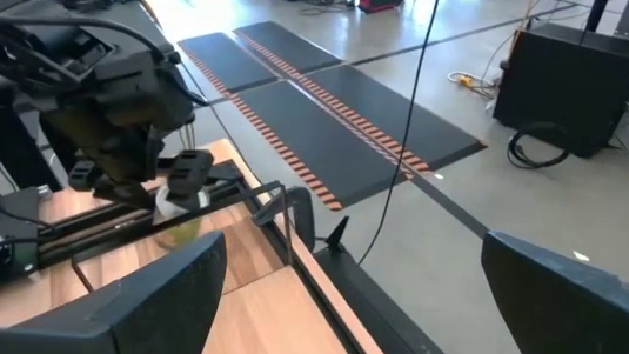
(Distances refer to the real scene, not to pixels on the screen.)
Operator: How much is the distance from the point at (452, 164) to the point at (441, 67)? Tell me briefly.
Robot: About 1.29 m.
Operator: Range to the point at (441, 67)? Answer in a sentence.
Robot: I'd say 3.06 m.
Operator: distance from camera to the point at (452, 164)? Answer in a sentence.
Robot: The point at (452, 164) sits about 2.08 m away.
Operator: What's the range from the camera to the point at (289, 40)? Tell me briefly.
Robot: 3.68 m.
Operator: What distance separates the point at (339, 141) from the camera? Answer in a sentence.
Robot: I'd estimate 2.29 m.
